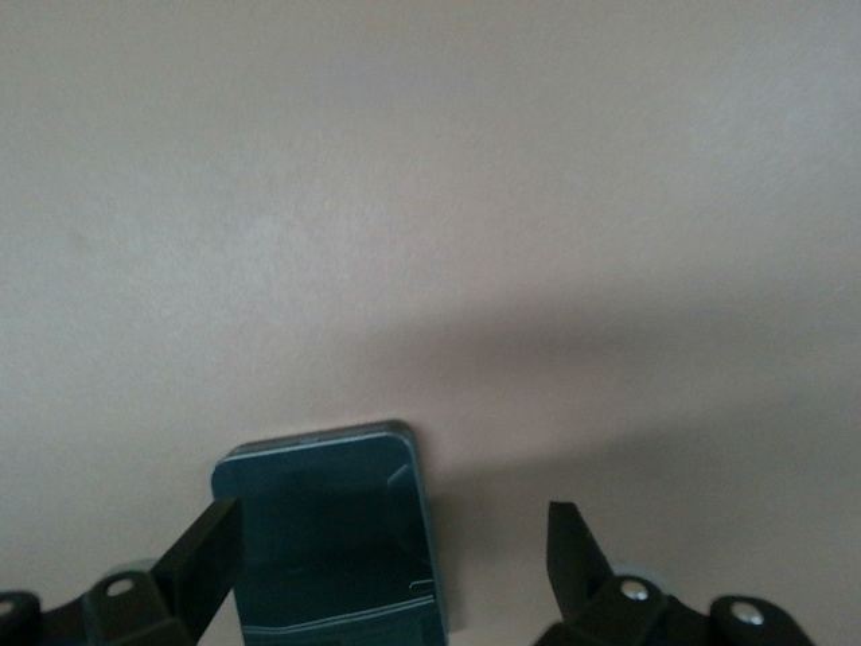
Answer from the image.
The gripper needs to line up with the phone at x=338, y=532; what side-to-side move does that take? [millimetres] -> 23 millimetres to the left
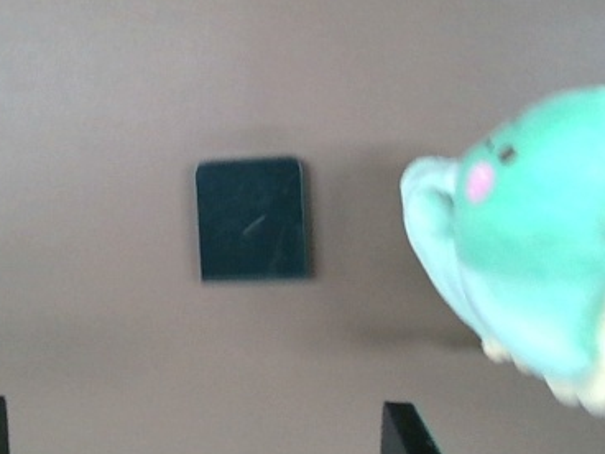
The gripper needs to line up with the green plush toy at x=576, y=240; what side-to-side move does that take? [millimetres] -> 140 millimetres to the right
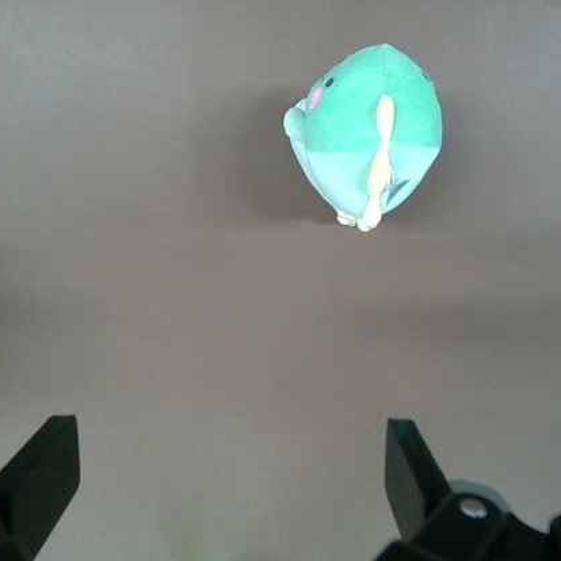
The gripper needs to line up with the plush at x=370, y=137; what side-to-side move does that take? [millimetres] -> 81 millimetres to the right
